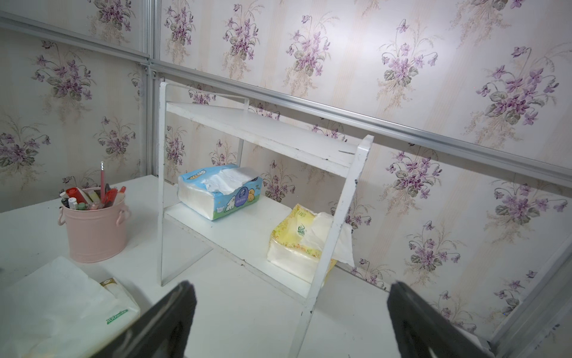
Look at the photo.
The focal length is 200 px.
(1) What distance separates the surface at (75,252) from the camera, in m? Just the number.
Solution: 0.399
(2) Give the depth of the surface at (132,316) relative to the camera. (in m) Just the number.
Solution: 0.303
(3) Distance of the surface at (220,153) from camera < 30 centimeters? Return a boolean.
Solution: false
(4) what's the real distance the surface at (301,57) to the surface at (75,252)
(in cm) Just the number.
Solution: 65.5
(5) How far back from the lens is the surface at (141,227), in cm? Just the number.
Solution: 53.2
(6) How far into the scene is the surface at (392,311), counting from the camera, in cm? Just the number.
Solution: 9.4
